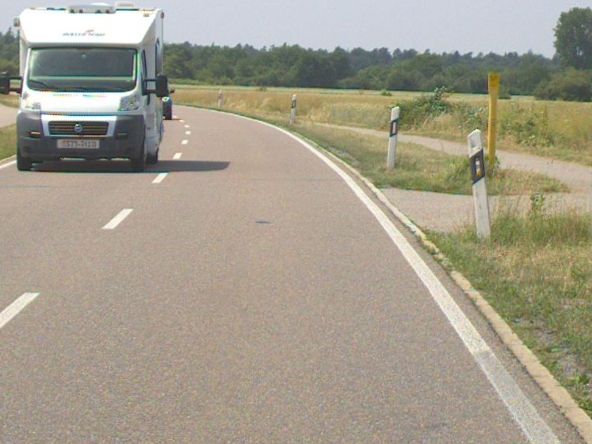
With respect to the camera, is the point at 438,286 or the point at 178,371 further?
the point at 438,286

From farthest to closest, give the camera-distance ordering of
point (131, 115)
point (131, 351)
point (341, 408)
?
1. point (131, 115)
2. point (131, 351)
3. point (341, 408)

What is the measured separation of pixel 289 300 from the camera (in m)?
18.3

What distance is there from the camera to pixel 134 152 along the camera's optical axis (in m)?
44.1

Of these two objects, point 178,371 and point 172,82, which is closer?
point 178,371

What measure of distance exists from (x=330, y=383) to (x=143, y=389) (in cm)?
102

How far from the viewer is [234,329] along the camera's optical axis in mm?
16267

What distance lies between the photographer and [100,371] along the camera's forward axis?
46.0ft

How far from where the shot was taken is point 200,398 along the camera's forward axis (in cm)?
1278

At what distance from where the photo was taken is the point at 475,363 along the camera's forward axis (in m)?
14.4

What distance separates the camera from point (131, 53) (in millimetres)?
47308

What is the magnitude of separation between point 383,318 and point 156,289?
2.50 m

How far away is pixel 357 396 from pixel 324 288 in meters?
6.29

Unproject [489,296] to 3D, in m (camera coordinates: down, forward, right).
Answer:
(0.52, 19.25, 1.37)

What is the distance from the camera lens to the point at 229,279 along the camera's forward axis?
65.3ft

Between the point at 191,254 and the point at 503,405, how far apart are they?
408 inches

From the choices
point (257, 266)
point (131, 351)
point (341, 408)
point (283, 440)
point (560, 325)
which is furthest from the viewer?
point (257, 266)

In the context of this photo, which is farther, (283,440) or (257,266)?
(257,266)

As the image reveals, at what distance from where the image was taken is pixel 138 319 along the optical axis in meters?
16.8

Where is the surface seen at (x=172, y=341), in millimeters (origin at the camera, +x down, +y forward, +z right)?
(676, 15579, -708)

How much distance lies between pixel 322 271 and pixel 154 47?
81.0 ft

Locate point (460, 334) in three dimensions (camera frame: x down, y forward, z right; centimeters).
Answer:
(66, 1624, 98)

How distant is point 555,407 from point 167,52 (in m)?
32.9
